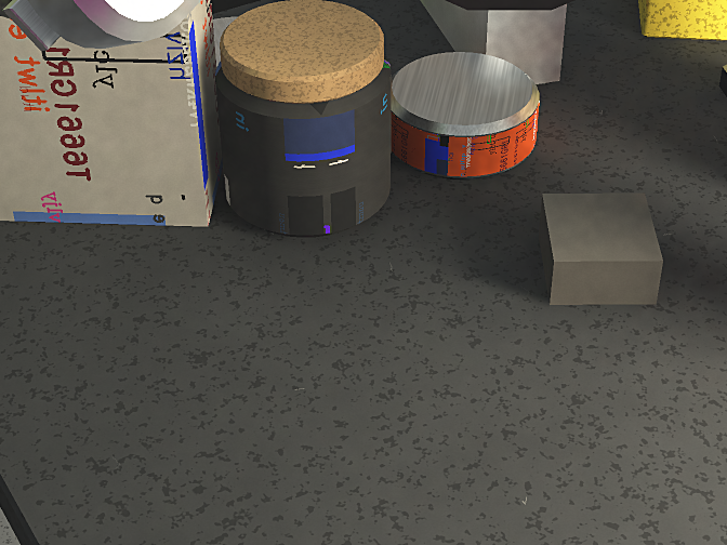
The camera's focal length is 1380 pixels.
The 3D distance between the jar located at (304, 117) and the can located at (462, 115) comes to 11.2cm.
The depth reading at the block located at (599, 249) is 65.7cm.
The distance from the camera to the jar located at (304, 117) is 65.8cm.
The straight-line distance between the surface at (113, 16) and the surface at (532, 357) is 32.3cm.
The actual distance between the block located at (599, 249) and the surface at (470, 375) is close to 9.1cm.
